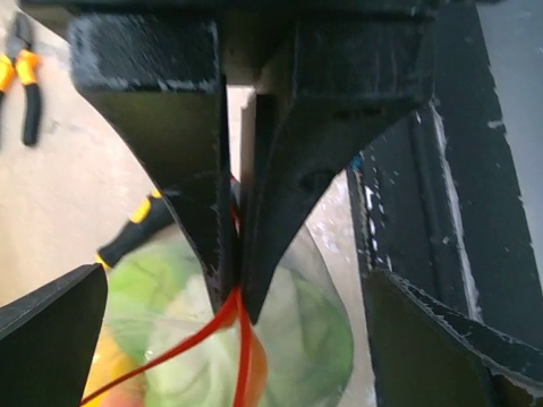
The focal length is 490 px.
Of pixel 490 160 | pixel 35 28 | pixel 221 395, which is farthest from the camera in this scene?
pixel 35 28

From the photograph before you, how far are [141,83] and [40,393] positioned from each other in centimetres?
7.2

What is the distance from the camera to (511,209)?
0.360 meters

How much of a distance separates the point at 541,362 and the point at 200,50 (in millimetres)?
75

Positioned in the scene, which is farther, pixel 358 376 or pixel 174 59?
pixel 358 376

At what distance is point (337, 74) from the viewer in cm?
7.1

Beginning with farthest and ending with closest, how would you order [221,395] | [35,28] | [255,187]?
[35,28]
[221,395]
[255,187]

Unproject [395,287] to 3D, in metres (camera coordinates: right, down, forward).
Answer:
(0.031, 0.021, 0.125)

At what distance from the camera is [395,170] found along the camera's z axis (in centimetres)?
38.3

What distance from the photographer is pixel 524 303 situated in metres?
0.341

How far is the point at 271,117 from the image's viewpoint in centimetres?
9.2

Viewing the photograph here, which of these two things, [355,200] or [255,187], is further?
[355,200]

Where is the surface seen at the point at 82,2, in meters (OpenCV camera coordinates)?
(-0.025, -0.027, 0.064)

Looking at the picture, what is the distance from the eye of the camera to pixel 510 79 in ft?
1.271

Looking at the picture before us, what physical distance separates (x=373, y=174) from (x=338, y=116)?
31.3 centimetres

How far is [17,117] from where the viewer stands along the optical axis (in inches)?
17.53

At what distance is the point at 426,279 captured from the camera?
1.171 ft

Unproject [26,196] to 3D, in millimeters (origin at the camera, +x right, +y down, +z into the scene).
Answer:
(-214, -6, 421)

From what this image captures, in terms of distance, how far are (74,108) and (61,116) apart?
1.3 centimetres

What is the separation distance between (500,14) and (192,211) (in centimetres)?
39.0

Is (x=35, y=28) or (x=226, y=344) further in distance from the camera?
(x=35, y=28)

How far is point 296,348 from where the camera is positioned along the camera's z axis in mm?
200

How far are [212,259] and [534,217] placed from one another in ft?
1.001
